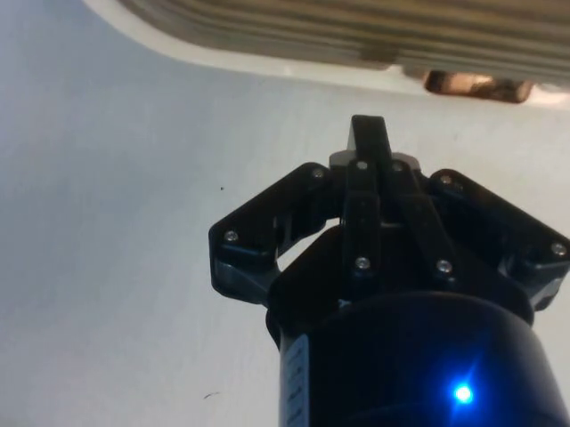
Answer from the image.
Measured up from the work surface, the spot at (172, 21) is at 149 mm.
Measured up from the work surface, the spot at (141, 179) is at 0 mm.
